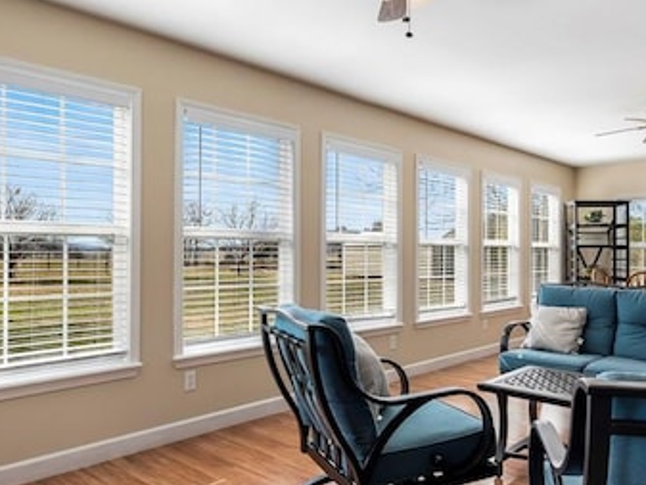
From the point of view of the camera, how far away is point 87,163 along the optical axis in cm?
339

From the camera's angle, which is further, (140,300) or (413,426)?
(140,300)

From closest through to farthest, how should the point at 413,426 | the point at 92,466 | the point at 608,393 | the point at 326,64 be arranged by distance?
the point at 608,393, the point at 413,426, the point at 92,466, the point at 326,64

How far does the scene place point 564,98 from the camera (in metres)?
4.95

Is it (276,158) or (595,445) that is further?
(276,158)

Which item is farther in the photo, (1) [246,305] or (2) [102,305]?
(1) [246,305]

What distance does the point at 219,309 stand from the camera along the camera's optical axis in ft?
13.3

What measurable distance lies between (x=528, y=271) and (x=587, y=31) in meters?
4.40

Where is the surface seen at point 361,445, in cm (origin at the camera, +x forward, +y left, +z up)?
(216, -15, -79)

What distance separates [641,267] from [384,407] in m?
7.44

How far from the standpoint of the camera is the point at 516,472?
3118 mm

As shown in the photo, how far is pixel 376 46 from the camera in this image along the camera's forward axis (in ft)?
12.5

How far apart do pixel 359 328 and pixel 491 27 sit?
2696 millimetres

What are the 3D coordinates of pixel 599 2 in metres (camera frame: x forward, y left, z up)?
(3.05, -1.53, 1.32)

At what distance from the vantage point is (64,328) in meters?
3.32

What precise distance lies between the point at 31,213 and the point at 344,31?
6.92ft

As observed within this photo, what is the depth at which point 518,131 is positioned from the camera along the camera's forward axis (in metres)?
6.20

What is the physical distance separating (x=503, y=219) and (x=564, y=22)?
393 cm

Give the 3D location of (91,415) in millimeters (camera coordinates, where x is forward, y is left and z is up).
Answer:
(3357, 1348, -1012)

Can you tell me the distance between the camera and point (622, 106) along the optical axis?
5.13m

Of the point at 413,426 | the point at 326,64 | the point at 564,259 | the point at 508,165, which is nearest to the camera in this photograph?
the point at 413,426

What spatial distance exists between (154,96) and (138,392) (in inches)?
73.3

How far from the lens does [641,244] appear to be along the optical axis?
8085 mm
